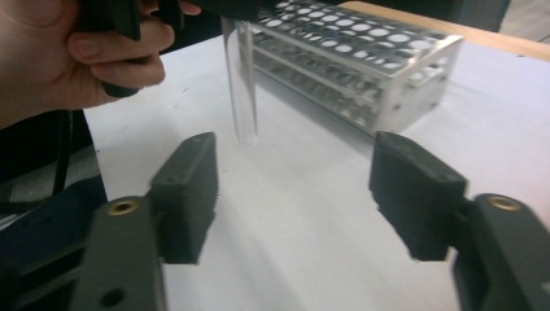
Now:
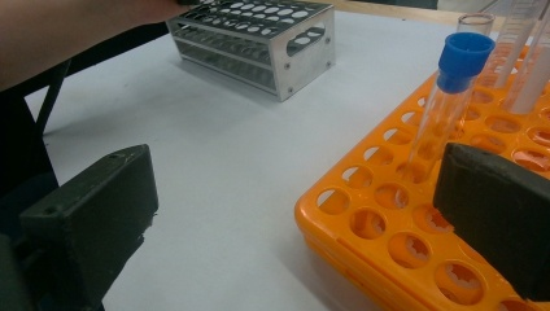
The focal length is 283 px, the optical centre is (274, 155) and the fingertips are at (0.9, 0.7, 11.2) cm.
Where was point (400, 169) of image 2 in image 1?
out of view
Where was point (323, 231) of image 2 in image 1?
out of view
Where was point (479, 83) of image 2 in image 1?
out of view
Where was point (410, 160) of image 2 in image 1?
out of view
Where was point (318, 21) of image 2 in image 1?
[442, 56]
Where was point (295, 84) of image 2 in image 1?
[397, 127]
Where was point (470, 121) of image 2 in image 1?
out of view
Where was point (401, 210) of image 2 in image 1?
out of view
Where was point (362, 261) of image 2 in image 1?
out of view
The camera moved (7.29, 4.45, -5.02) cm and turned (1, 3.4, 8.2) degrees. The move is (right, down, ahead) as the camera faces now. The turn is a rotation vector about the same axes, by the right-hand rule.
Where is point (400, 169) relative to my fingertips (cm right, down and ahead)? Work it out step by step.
In image 1: out of view, so can't triangulate
Estimated depth ≈ 16.9 cm
Right of the camera = (x - centre x) × depth / focal length = (400 - 274) × 16.9 / 283 = 7.5 cm
Down from the camera = (y - centre y) × depth / focal length = (169 - 155) × 16.9 / 283 = 0.8 cm
Offset = (right, down, depth) - fingertips = (7.5, 0.8, 16.9) - (0.9, 0.7, 11.2) = (6.6, 0.1, 5.7) cm
Between the fingers? no
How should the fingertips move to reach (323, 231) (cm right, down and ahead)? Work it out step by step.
In image 1: out of view, so can't triangulate
Estimated depth ≈ 14.7 cm
Right of the camera = (x - centre x) × depth / focal length = (323 - 274) × 14.7 / 283 = 2.5 cm
Down from the camera = (y - centre y) × depth / focal length = (231 - 155) × 14.7 / 283 = 3.9 cm
Offset = (right, down, depth) - fingertips = (2.5, 3.9, 14.7) - (0.9, 0.7, 11.2) = (1.6, 3.2, 3.5) cm
Between the fingers? no
